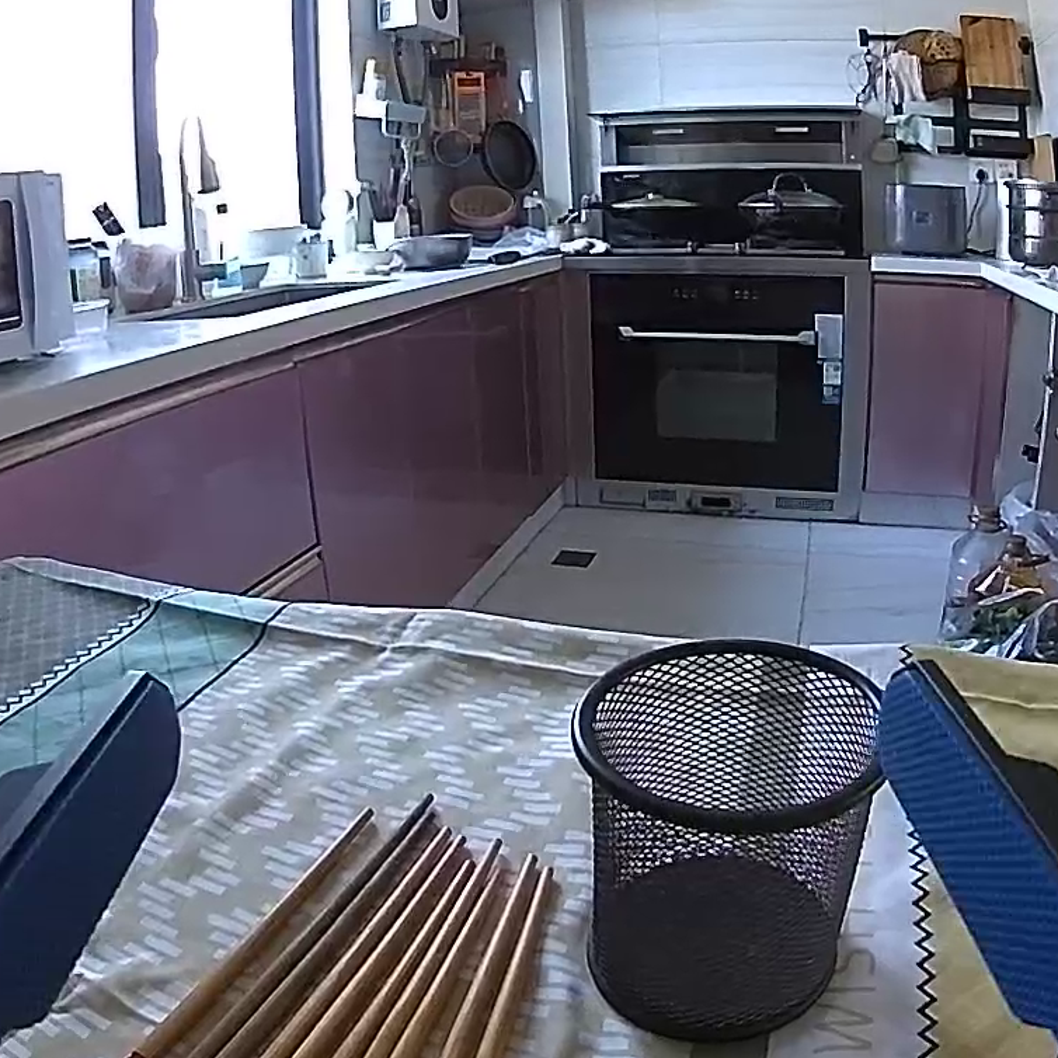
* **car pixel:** can't see any car
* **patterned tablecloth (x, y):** 407,733
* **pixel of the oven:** 716,382
